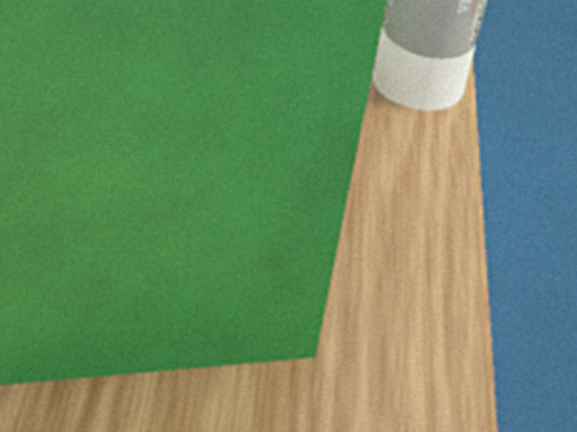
[request] Find the depth of the point at [154, 273].
[reply] Approximately 55.9 centimeters
[request] Roughly how far is the point at [385, 358] from the point at [351, 219] in the actual scene?
[reply] Approximately 10.2 centimeters
[request] Do you think the point at [254, 214] or the point at [418, 68] is closer to the camera?
[reply] The point at [254, 214]
